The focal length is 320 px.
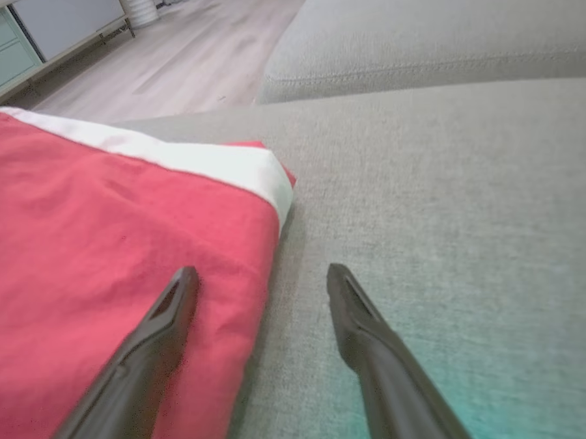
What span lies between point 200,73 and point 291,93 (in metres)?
1.34

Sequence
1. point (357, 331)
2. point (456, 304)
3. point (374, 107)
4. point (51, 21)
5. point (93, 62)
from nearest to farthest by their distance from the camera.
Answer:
1. point (357, 331)
2. point (456, 304)
3. point (374, 107)
4. point (51, 21)
5. point (93, 62)

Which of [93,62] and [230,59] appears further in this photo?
[93,62]

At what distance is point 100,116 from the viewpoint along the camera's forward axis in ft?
4.74

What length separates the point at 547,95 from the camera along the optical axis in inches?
8.36

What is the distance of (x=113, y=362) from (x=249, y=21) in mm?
2398

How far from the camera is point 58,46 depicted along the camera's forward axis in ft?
6.23

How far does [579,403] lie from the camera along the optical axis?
87mm

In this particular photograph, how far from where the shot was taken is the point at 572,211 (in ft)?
0.44

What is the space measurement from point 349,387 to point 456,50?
1.318ft

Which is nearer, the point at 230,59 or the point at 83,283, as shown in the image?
the point at 83,283

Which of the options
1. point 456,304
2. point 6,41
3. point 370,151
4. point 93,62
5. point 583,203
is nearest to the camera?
point 456,304

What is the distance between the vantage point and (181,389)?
8.0cm

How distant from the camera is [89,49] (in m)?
2.49

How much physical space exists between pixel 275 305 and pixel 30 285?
85 millimetres

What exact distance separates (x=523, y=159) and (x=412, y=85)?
10.42 inches

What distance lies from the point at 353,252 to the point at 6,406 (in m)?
0.12

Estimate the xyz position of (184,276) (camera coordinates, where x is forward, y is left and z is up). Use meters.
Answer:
(0.096, 0.034, -0.018)

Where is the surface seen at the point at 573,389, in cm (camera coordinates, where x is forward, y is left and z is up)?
(8.9, -7.7, -4.7)

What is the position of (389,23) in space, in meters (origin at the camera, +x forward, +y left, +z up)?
(0.428, -0.117, 0.240)

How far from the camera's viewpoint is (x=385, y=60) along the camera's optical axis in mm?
402

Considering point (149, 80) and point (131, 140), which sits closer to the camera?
point (131, 140)

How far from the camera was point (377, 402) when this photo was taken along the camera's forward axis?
66mm
